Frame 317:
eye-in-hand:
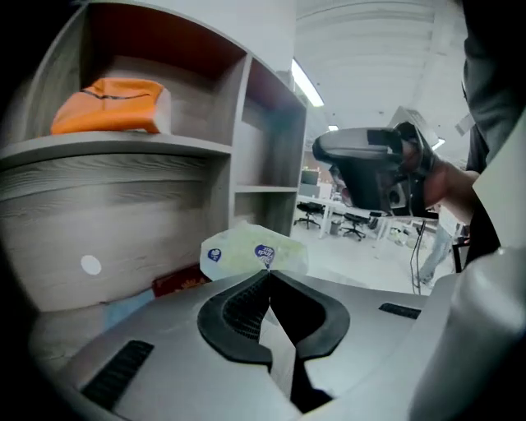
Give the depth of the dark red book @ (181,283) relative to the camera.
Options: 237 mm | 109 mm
237 mm

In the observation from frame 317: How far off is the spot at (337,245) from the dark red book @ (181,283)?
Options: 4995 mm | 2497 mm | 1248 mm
2497 mm

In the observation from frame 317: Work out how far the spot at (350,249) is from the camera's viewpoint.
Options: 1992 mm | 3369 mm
1992 mm

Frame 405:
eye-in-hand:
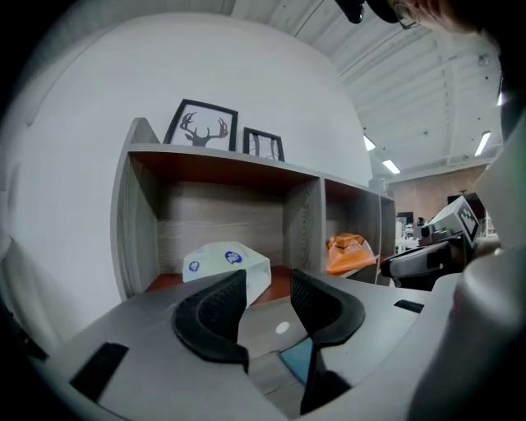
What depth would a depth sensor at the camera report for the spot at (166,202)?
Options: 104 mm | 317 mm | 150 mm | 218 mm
218 mm

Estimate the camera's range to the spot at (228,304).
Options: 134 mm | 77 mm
77 mm

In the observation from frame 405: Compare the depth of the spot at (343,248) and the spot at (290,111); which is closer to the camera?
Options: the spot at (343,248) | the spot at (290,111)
the spot at (343,248)

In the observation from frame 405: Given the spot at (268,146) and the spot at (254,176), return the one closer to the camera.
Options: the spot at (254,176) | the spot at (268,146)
the spot at (254,176)

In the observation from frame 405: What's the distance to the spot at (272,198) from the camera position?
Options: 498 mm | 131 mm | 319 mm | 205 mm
319 mm

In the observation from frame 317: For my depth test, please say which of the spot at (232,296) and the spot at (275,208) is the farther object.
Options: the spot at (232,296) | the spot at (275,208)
the spot at (275,208)

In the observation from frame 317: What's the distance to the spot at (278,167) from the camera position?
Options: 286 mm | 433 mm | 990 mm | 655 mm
433 mm

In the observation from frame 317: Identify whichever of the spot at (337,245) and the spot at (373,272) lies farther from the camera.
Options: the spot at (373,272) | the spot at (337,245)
the spot at (337,245)

